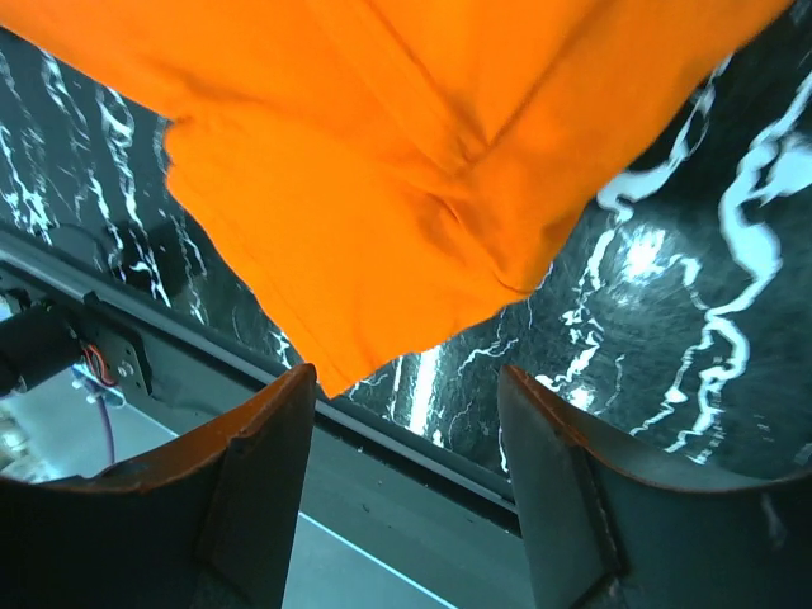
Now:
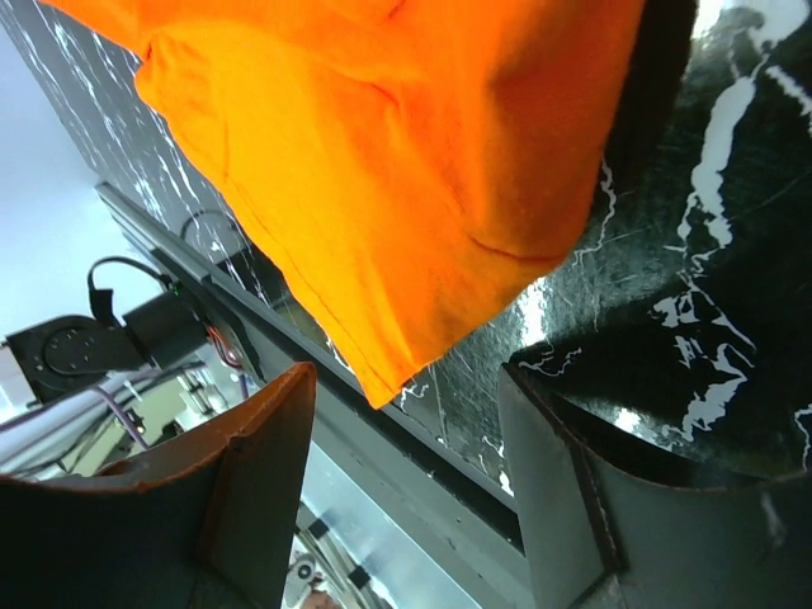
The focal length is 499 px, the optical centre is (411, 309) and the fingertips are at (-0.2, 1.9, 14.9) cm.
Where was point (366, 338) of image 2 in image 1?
[340, 343]
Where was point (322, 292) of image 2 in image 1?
[300, 309]
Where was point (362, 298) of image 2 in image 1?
[350, 314]
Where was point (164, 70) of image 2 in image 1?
[207, 134]
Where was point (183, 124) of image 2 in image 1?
[189, 168]
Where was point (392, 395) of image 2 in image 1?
[349, 385]
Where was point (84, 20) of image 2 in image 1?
[62, 57]
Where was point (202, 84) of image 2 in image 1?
[234, 149]
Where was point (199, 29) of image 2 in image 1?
[262, 120]
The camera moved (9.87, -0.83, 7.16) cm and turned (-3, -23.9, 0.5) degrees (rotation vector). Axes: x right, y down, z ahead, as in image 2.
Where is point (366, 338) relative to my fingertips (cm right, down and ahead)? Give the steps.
Match in image 1: (340, 343)
Lens distortion: small
Corrected for the turn = (340, 343) rotated by (3, 23.9, -0.5) degrees = (552, 317)
Shift in x = 552 − 366 = 186 px
Pixels from centre = 552 − 411 = 141 px
Depth = (focal length × move right − pixels from centre × move ahead) ÷ shift = (499 × 9.87 − 141 × 7.16) ÷ 186 = (4925.13 − 1009.56) ÷ 186 = 3915.57 ÷ 186 = 21.1 cm
Right of the camera = (x − centre x) × depth ÷ focal length = (366 − 411) × 21.1 ÷ 499 = -1.9 cm
Down from the camera = (y − centre y) × depth ÷ focal length = (338 − 309) × 21.1 ÷ 499 = 1.2 cm
Offset = (right, down, depth) − fingertips = (-1.9, 1.2, 21.1) − (-0.2, 1.9, 14.9) = (-1.7, -0.7, 6.2) cm
If I closed now, would that point be between the fingertips? no
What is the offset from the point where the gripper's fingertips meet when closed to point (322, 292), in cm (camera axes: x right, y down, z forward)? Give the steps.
Match in image 1: (300, 309)
Lens distortion: small
Corrected for the turn = (300, 309) rotated by (3, 23.9, -0.5) degrees = (511, 283)
Shift in x = 511 − 322 = 189 px
Pixels from centre = 511 − 411 = 100 px
Depth = (focal length × move right − pixels from centre × move ahead) ÷ shift = (499 × 9.87 − 100 × 7.16) ÷ 189 = (4925.13 − 716) ÷ 189 = 4209.13 ÷ 189 = 22.3 cm
Right of the camera = (x − centre x) × depth ÷ focal length = (322 − 411) × 22.3 ÷ 499 = -4.0 cm
Down from the camera = (y − centre y) × depth ÷ focal length = (292 − 309) × 22.3 ÷ 499 = -0.8 cm
Offset = (right, down, depth) − fingertips = (-4.0, -0.8, 22.3) − (-0.2, 1.9, 14.9) = (-3.8, -2.7, 7.4) cm
If I closed now, would that point be between the fingertips? no
